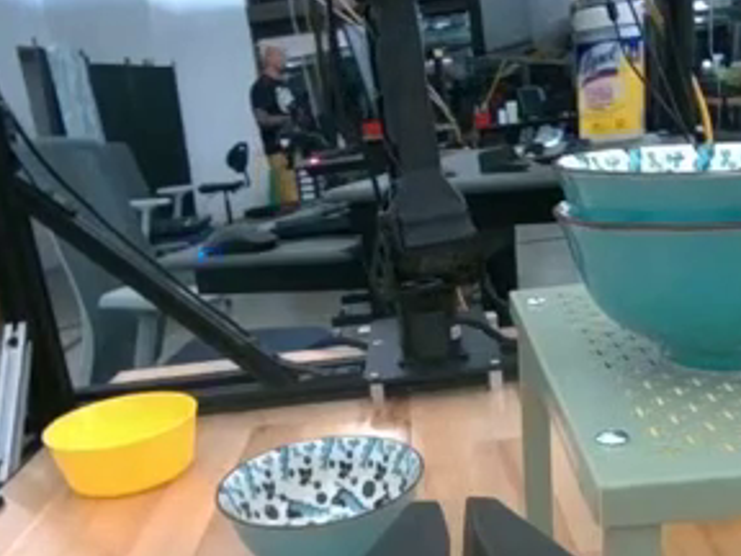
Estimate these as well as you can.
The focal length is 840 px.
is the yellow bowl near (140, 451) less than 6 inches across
Yes
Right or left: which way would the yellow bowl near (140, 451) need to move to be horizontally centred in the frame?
right
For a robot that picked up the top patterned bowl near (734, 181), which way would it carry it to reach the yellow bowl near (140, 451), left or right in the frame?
left
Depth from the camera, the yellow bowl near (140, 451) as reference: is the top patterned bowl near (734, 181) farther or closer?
closer
